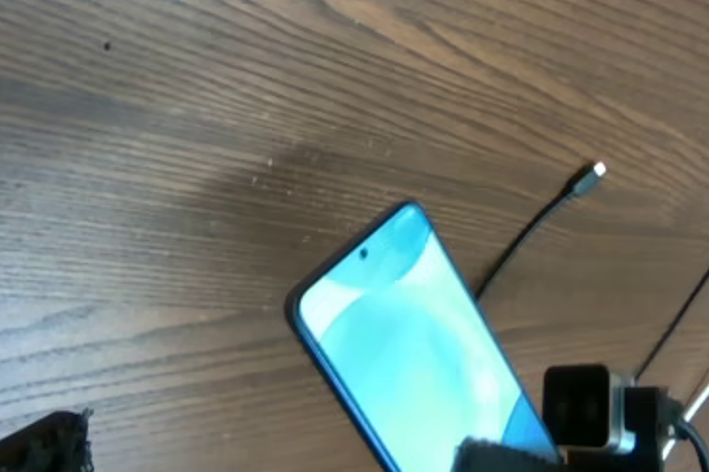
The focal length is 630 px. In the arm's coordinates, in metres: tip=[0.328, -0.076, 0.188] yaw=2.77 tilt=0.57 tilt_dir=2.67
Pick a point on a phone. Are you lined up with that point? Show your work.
Phone: at (388, 323)
Where the gripper would land: (120, 101)
Error right in the image ≈ 0.059 m
Error up in the image ≈ -0.063 m
Image right, in the arm's axes = (cos(yaw), sin(yaw)) = (cos(2.77), sin(2.77)) = (-0.932, 0.363)
Image up, in the arm's axes = (-sin(yaw), cos(yaw)) = (-0.363, -0.932)
Move = error right * image right + error up * image up = 0.059 * (-0.932, 0.363) + (-0.063) * (-0.363, -0.932) = (-0.032, 0.080) m
New position = tip + move = (0.328, -0.076) + (-0.032, 0.080) = (0.296, 0.004) m
Distance to move = sqrt((-0.032)^2 + 0.080^2) = 0.086 m
Lined up (within 0.02 m)? 0.086 >= 0.02, so no
